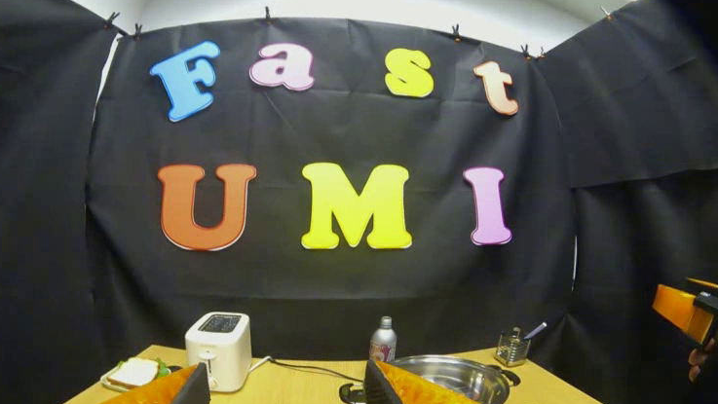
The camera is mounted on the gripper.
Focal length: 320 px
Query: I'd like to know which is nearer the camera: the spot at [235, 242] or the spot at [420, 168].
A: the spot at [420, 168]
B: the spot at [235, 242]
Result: B: the spot at [235, 242]
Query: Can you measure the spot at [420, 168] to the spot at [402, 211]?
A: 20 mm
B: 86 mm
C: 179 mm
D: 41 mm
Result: C: 179 mm
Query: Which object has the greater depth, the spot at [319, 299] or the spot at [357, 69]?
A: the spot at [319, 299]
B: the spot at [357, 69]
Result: B: the spot at [357, 69]
